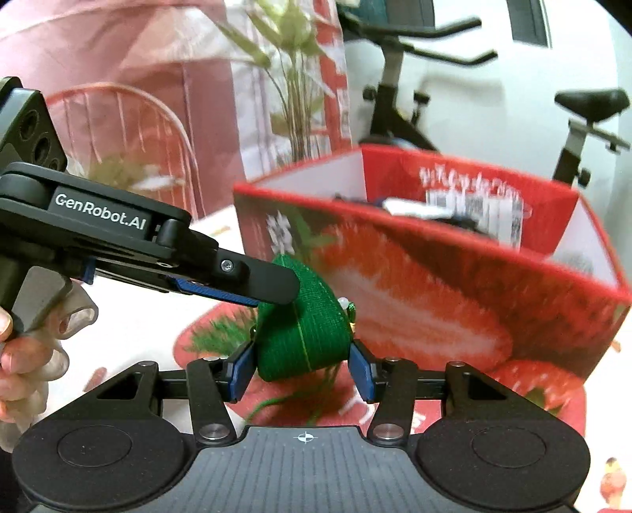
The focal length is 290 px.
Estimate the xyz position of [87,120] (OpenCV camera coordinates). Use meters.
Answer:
(-0.328, -0.238, 0.315)

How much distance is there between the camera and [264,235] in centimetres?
25.2

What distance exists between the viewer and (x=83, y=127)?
0.314 meters

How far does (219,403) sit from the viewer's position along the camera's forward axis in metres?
0.068

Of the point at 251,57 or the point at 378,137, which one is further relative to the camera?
the point at 378,137

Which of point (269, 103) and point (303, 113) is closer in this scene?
point (269, 103)

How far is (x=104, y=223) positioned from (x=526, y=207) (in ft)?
1.239

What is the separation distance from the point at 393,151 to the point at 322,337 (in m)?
0.317

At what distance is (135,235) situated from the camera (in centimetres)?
8.6

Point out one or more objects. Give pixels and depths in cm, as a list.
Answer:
- box [434, 283]: 15.8 cm
- exercise bike [386, 105]: 78.1 cm
- potted plant [292, 79]: 58.6 cm

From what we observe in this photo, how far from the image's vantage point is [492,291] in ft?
0.437

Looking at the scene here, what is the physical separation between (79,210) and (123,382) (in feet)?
0.191

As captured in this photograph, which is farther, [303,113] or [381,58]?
[381,58]

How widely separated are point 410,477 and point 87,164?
510mm

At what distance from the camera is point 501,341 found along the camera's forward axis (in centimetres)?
14.1

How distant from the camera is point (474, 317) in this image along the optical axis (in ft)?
0.485

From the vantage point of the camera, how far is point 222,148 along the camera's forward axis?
0.538 m

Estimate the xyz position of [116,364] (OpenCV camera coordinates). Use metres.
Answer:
(-0.191, 0.091, 0.252)
